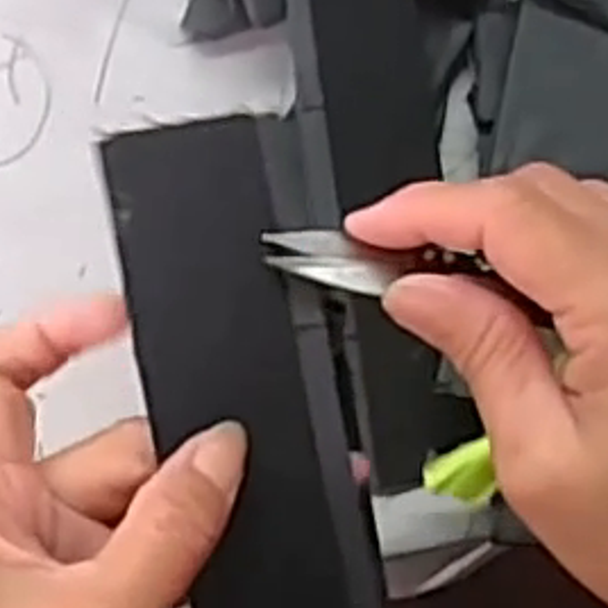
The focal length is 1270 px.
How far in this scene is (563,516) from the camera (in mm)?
276

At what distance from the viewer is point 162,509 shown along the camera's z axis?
0.940 ft

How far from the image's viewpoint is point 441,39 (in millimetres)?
460

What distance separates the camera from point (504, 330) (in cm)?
29.0

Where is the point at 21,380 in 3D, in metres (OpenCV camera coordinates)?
(-0.068, 0.018, 0.322)

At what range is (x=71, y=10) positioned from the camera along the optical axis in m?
0.488

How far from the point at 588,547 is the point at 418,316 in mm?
65

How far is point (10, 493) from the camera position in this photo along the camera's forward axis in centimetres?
30.2

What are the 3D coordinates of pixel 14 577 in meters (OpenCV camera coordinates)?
(-0.062, 0.059, 0.285)

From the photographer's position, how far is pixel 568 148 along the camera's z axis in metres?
0.435

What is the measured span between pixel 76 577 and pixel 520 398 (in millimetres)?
104

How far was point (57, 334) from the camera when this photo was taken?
1.061 ft

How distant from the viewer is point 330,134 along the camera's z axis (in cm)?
44.3

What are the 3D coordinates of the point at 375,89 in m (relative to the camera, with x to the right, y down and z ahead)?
(0.025, -0.076, 0.446)
